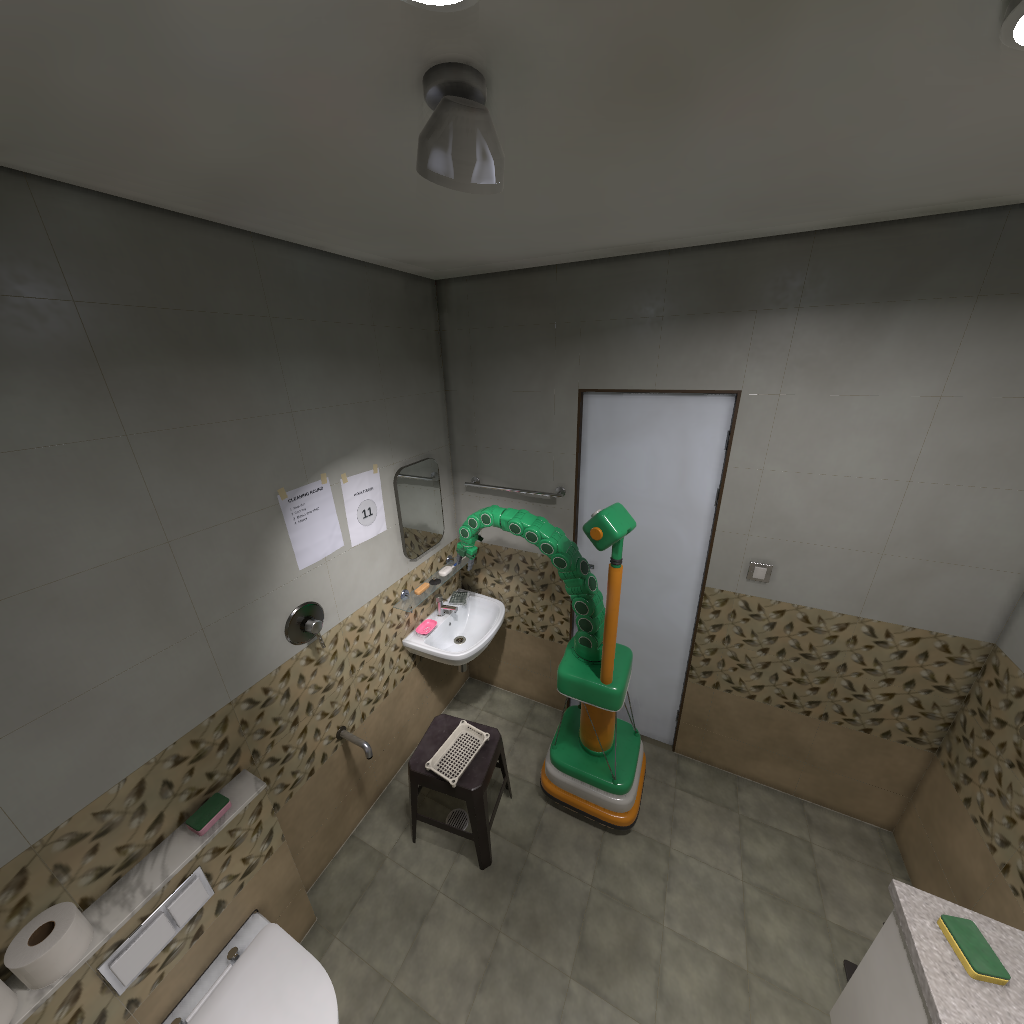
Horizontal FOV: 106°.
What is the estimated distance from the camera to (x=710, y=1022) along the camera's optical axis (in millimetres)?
1328

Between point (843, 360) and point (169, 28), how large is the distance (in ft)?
5.842

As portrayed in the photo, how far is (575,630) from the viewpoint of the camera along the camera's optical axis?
227.7cm

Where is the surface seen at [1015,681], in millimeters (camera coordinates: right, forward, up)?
(1718, 1318, -578)

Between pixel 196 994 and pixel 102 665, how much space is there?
3.524 ft

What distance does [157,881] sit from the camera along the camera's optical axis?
3.446ft

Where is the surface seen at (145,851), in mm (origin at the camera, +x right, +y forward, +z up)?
(-1048, 1105, -971)

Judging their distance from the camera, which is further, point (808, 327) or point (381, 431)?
point (381, 431)

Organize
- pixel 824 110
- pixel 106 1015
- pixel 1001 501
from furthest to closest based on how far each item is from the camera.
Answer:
pixel 1001 501 → pixel 106 1015 → pixel 824 110

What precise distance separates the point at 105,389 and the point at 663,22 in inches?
49.02

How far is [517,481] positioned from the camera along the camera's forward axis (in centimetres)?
206.5

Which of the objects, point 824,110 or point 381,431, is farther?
point 381,431

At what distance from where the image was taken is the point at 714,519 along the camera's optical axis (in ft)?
5.608

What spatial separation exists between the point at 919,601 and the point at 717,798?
4.408 ft

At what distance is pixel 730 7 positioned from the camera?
1.436 ft

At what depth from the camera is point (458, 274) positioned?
1.770 m

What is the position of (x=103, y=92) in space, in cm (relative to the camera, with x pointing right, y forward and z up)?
(-57.7, 54.5, 59.2)

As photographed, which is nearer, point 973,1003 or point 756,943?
point 973,1003

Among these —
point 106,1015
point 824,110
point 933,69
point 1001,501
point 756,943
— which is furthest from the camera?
point 756,943

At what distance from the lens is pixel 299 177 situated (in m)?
0.809

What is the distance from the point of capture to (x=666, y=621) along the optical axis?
2.001m

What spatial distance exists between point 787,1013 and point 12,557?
2647 millimetres

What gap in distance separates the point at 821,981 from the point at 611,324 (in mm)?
2600
